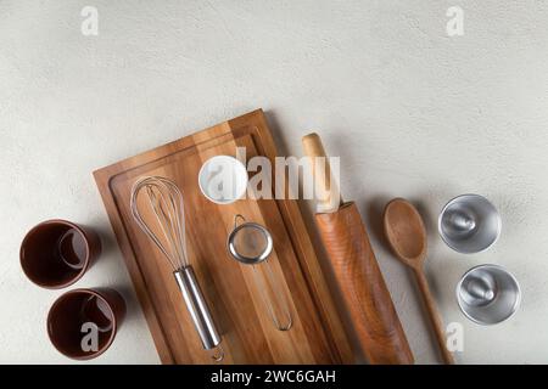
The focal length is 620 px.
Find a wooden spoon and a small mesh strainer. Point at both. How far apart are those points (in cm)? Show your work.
Wooden spoon: pixel (414, 257), depth: about 77.5 cm
Small mesh strainer: pixel (256, 255), depth: about 77.8 cm
Gap in the image plane: about 19.9 cm
Depth gap = 77.8 - 77.5 = 0.3 cm
Distance = sqrt(gap in the image plane^2 + depth gap^2) = sqrt(19.9^2 + 0.3^2) = 19.9 cm
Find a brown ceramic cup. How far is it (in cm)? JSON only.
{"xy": [59, 253], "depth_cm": 79.8}
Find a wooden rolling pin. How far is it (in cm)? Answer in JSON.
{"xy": [356, 268], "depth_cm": 75.6}
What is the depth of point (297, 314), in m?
0.785
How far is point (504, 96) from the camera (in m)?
0.794
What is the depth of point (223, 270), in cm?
79.1
